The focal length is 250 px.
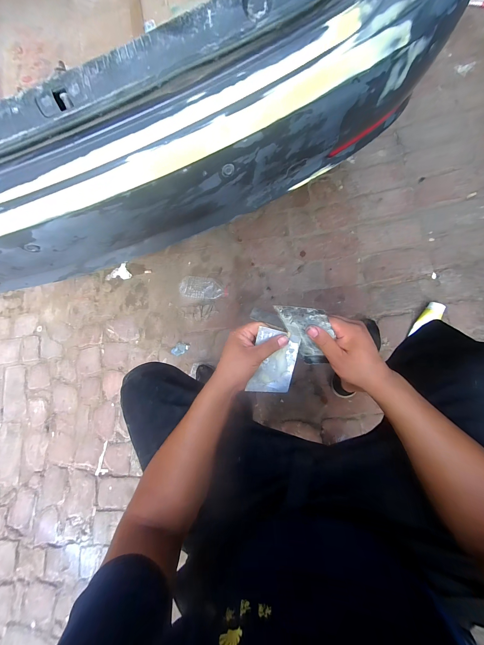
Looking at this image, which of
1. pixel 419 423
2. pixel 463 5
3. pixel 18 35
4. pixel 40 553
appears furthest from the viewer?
pixel 40 553

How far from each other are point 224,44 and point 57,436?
4.299 feet

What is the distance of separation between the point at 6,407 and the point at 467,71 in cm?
232.9

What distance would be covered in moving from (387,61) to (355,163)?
0.678m

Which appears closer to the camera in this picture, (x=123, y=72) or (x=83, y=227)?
(x=123, y=72)

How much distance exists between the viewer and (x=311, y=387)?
894mm

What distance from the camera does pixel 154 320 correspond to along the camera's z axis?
1.051m

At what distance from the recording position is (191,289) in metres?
1.025

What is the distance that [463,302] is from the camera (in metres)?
0.871

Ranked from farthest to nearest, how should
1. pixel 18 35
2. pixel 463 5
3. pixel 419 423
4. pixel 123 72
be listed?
pixel 18 35 > pixel 463 5 > pixel 123 72 > pixel 419 423

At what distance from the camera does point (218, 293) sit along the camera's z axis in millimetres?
1007

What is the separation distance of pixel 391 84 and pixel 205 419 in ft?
2.247

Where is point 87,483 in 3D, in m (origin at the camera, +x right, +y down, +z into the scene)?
(-0.596, 0.624, 0.952)

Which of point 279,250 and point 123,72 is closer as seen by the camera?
point 123,72

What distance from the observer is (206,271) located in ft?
3.420

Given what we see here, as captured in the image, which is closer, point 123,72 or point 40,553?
point 123,72

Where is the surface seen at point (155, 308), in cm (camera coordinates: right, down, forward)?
(-37.2, -6.1, 106.1)

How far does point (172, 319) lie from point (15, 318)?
769mm

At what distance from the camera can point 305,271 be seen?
0.974 meters

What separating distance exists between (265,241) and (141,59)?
69.4cm

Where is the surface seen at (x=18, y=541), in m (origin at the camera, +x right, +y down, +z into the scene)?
(-0.844, 0.831, 0.932)

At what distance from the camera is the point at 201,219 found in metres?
0.579

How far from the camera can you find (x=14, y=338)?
1.117 m
